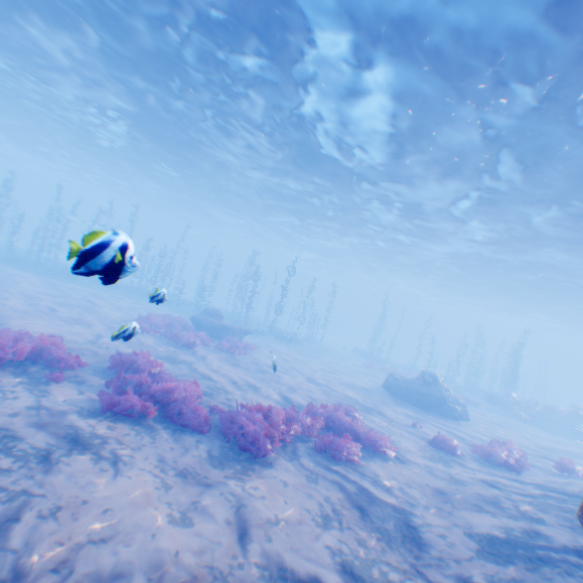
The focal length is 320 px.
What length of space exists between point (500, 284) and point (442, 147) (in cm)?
2683

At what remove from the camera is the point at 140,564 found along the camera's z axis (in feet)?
13.2

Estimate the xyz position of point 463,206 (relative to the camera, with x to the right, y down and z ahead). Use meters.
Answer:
(10.96, -5.38, 19.92)

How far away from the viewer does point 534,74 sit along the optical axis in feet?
31.9

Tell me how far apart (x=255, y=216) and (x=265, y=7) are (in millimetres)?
29842

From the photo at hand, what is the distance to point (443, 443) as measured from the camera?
12.1m

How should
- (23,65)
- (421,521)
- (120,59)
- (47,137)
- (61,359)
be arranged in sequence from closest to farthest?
1. (421,521)
2. (61,359)
3. (120,59)
4. (23,65)
5. (47,137)

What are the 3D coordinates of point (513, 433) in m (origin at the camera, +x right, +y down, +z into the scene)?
(13.41, 8.54, 19.10)

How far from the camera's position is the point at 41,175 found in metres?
60.9

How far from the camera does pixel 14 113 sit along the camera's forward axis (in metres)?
30.0

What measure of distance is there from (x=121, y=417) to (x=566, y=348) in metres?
93.3

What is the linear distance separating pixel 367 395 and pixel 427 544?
1230 cm

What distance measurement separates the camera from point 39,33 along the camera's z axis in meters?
16.3

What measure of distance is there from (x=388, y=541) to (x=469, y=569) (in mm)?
1293

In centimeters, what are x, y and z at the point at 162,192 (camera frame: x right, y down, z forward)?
(-1698, -1315, 4320)

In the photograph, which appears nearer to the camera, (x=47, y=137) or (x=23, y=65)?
(x=23, y=65)

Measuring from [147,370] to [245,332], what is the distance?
44.9ft

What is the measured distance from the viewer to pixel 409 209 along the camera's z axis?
23.1 m

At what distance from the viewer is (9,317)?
40.6 feet

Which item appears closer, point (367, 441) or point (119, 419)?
point (119, 419)

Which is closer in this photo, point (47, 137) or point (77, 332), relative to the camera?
point (77, 332)

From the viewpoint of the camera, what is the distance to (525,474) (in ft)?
35.8

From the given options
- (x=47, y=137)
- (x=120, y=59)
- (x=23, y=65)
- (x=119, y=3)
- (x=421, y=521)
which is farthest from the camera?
(x=47, y=137)
